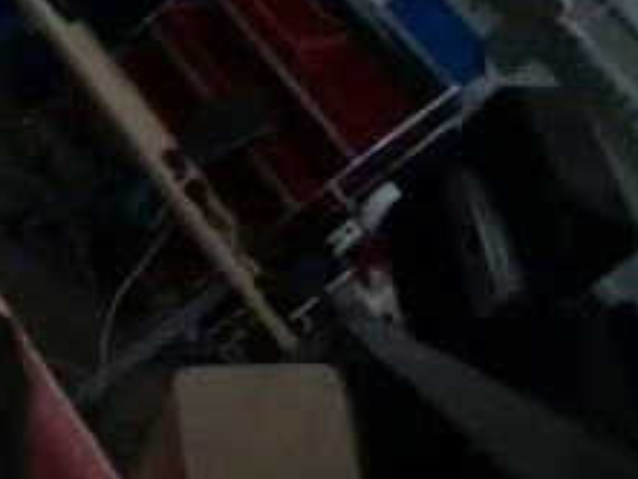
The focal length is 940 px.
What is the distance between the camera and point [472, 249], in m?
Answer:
Roughly 0.19 meters from the viewpoint.
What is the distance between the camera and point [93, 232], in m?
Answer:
Roughly 3.76 meters from the viewpoint.
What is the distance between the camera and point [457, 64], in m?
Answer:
Roughly 4.13 meters from the viewpoint.
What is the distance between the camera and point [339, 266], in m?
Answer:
Roughly 2.68 meters from the viewpoint.
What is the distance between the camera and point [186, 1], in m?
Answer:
Roughly 4.20 meters from the viewpoint.
